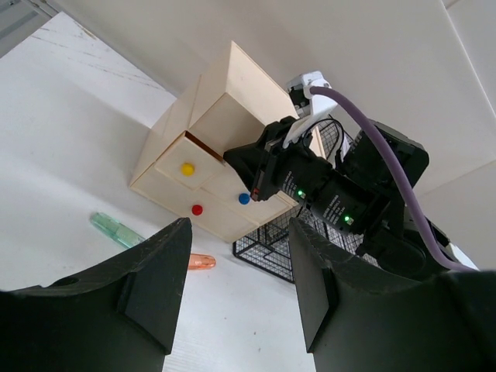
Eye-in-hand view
What would you say the width of the beige drawer at (187, 162) is?
A) 1.4 inches
B) 3.1 inches

B

Find the depth of the blue knob.
A) 19.8 inches
B) 9.3 inches

A

How far is the blue knob at (243, 198) away from the beige drawer at (187, 162)?
A) 4.4 inches
B) 2.1 inches

A

How far into the scene is the beige drawer at (187, 162), counting from the camera?
A) 17.9 inches
B) 34.0 inches

A

